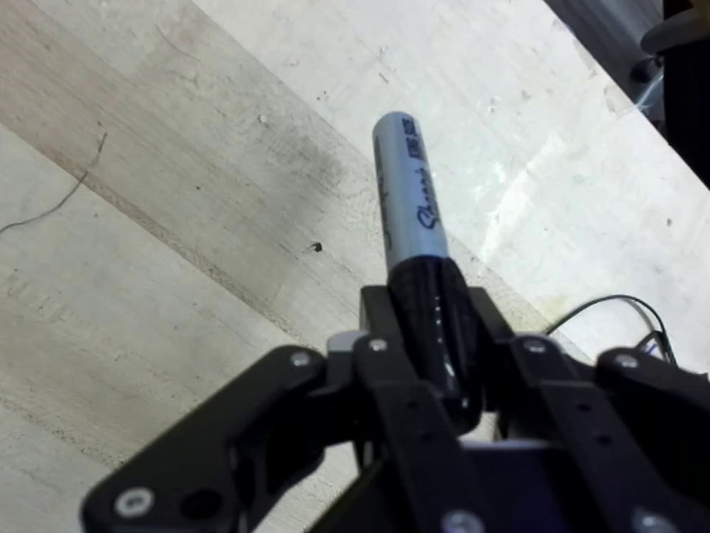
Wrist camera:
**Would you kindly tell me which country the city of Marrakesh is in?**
Marrakesh is in Morocco.

**Depth of the marker at (417, 214) from the viewer (centimeters)? Roughly is fine. Just the number.**
18

**How far off is the point at (613, 169) from the marker at (417, 214) (centimeters)? Roughly is fine. Just the number.**
20

**Range to the point at (237, 156) (centimeters)? Roughly is fine. Just the number.**
24

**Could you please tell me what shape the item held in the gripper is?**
It is a long cylinder with a rounded end.

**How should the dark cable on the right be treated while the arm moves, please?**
Keep clear to avoid snagging it.

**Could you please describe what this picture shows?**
A black robotic gripper holds a grey and black Sharpie marker above a worn, pale wood-look surface, with a dark cable off to the right.

**Where along the depth axis is the point at (225, 89), counting from the camera (centimeters)? Roughly is fine. Just the number.**
24

